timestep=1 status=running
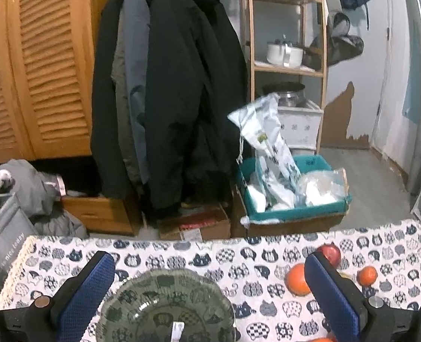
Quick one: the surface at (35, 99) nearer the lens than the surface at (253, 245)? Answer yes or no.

No

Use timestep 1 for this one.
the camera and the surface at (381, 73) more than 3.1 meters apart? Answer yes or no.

No

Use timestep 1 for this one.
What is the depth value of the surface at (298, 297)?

0.379 meters

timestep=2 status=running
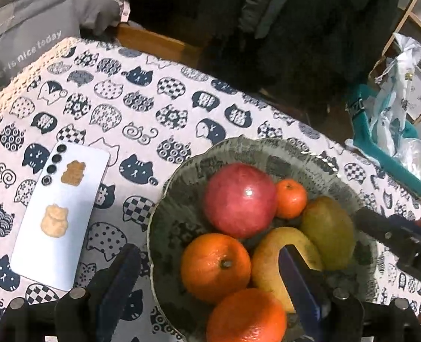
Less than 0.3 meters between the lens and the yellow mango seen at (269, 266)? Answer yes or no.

Yes

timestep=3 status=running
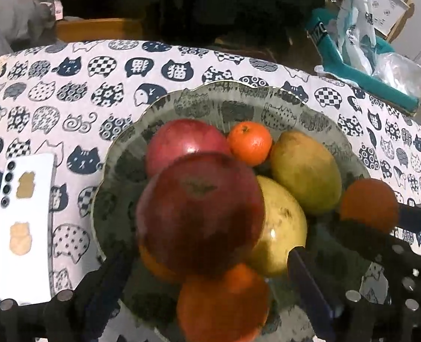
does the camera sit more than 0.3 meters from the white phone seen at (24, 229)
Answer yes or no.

No

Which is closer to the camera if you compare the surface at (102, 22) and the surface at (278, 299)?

The surface at (278, 299)

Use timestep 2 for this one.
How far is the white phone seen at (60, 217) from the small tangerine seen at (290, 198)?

0.238 meters

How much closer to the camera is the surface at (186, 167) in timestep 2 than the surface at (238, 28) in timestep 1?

0.678 meters

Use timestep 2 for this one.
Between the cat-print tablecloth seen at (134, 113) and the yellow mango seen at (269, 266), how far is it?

0.237 meters

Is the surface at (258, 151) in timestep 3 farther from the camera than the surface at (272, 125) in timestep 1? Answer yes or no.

No

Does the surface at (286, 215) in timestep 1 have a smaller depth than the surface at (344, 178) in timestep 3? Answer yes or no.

No

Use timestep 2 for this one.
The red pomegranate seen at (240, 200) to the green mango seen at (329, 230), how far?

0.098 meters

